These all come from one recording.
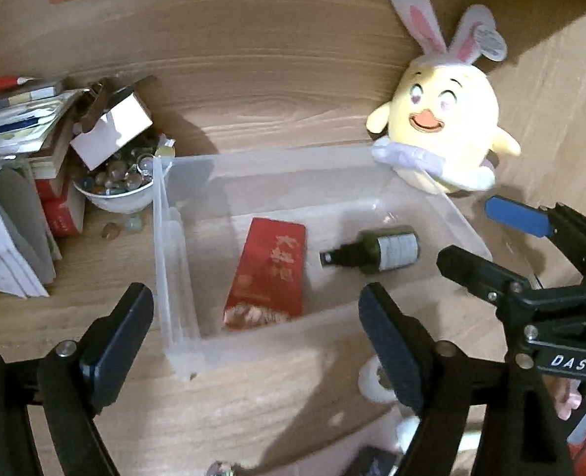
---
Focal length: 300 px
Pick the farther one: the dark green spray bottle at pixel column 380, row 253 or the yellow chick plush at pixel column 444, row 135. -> The yellow chick plush.
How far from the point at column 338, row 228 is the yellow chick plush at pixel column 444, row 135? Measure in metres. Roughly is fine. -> 0.17 m.
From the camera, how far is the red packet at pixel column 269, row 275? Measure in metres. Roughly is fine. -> 0.24 m.
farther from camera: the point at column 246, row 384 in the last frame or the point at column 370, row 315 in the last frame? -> The point at column 246, row 384 in the last frame.
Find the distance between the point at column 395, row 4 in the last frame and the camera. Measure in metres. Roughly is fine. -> 0.28 m.
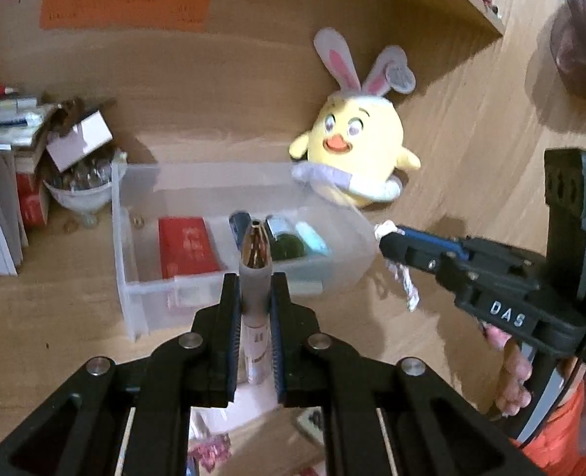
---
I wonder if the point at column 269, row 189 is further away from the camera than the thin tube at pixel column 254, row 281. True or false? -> True.
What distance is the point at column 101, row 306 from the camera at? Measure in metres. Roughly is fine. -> 0.23 m.
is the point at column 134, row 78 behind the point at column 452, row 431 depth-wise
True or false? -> True.
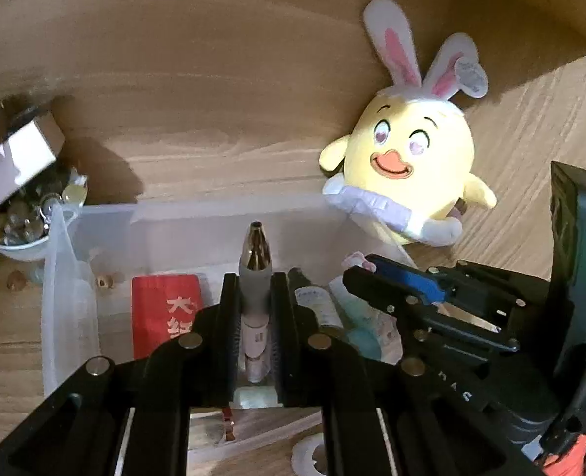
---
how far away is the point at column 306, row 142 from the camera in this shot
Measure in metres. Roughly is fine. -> 0.36 m.
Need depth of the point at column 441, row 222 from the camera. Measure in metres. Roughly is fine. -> 0.29 m.
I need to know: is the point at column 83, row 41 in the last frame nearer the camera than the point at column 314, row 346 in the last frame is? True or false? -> False.
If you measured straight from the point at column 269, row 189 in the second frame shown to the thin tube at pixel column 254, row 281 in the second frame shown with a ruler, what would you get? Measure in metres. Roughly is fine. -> 0.30 m.
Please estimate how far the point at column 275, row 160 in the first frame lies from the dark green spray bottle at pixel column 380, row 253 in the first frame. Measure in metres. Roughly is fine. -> 0.12 m.
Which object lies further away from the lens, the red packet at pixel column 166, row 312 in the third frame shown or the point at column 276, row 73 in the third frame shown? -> The point at column 276, row 73 in the third frame shown.
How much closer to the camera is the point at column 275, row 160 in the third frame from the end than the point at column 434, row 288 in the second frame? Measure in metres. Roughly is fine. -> 0.14 m.
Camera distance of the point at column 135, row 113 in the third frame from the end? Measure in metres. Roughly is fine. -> 0.21 m.
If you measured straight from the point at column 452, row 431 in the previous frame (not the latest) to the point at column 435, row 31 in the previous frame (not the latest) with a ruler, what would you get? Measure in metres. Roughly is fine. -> 0.51 m.
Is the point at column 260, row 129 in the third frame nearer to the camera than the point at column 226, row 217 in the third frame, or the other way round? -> The point at column 226, row 217 in the third frame.
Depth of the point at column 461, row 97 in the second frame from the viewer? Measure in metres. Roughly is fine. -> 0.36 m.
